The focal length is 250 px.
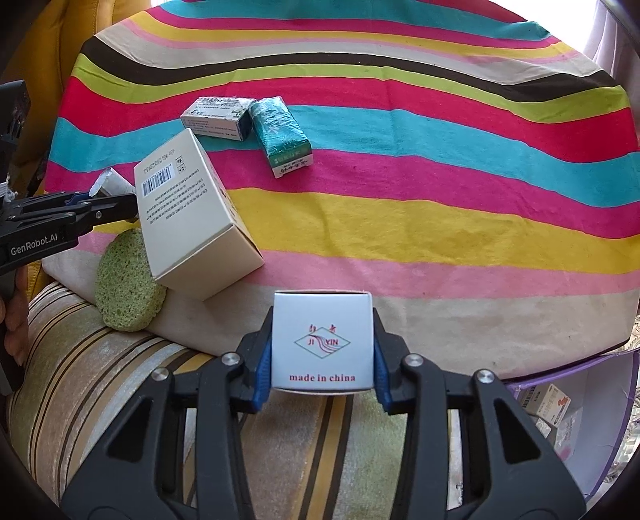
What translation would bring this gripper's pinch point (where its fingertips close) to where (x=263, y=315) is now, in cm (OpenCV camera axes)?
(-3.6, 0.2, 0.8)

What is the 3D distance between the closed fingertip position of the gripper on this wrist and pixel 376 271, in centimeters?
4.1

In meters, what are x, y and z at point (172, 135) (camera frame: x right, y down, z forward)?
(-0.164, -0.124, 0.210)

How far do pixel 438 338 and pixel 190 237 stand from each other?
0.14m

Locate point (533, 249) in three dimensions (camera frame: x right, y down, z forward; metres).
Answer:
(0.167, 0.000, 0.144)

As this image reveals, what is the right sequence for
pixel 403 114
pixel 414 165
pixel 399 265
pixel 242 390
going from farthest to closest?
1. pixel 403 114
2. pixel 414 165
3. pixel 399 265
4. pixel 242 390

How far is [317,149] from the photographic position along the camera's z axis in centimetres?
18.4

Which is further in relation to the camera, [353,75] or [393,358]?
[353,75]

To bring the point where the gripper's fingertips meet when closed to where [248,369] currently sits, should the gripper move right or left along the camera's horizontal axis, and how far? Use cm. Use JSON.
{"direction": "left", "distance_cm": 2.6}

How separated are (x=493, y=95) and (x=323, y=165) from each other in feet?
0.93

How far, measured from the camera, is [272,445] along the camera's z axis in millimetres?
77

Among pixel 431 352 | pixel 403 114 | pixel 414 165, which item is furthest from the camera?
pixel 403 114

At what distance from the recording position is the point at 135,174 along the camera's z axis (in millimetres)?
122

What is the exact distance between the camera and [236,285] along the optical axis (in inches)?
5.68

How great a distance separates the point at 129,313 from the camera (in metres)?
0.12

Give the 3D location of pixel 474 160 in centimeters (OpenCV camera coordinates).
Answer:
(13.2, -7.8, 17.8)

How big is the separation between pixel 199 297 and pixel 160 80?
1.267 ft

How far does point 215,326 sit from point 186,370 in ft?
0.11

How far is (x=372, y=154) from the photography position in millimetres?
180

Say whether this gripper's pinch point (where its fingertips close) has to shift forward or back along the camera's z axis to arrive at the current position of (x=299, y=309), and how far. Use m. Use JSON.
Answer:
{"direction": "back", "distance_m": 0.037}

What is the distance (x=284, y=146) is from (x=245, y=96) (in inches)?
5.39

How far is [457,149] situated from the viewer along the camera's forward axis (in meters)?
0.18

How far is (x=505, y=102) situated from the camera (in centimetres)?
22.4

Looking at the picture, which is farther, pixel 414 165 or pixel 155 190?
pixel 414 165

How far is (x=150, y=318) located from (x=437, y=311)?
0.18 m

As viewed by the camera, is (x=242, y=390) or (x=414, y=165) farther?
(x=414, y=165)

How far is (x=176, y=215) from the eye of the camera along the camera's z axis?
0.11m
